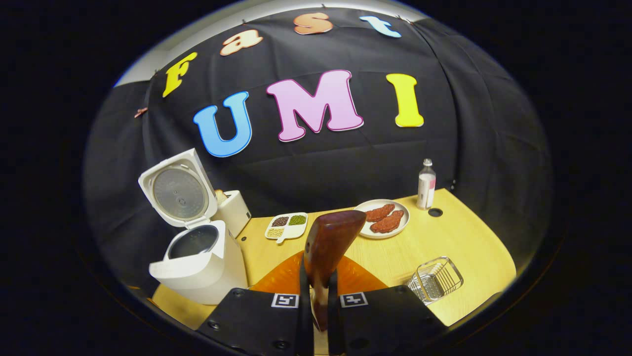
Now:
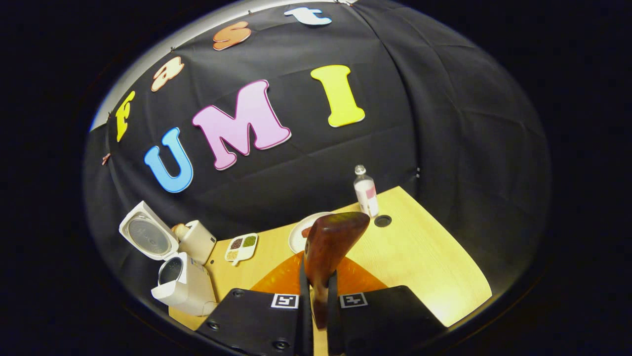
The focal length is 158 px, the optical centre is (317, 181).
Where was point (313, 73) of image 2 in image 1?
[388, 77]
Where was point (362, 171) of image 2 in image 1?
[429, 163]
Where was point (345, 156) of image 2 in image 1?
[403, 154]
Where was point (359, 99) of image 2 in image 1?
[420, 108]
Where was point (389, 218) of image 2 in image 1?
[440, 211]
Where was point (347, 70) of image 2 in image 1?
[415, 81]
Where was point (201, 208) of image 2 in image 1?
[242, 179]
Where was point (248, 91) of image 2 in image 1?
[331, 76]
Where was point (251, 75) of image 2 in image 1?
[333, 64]
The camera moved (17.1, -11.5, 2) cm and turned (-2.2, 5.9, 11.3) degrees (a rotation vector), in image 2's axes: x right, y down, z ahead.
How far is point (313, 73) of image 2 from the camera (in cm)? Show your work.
In image 1: (388, 77)
Lens distortion: too large to triangulate
Depth ≈ 48.4 cm
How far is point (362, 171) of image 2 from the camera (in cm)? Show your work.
In image 1: (429, 163)
Lens distortion: too large to triangulate
Depth ≈ 42.6 cm
